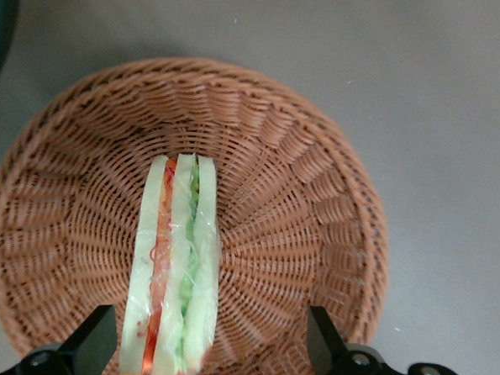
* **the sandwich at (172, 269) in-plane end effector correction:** left 29 mm / up 6 mm
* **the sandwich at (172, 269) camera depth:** 204 mm
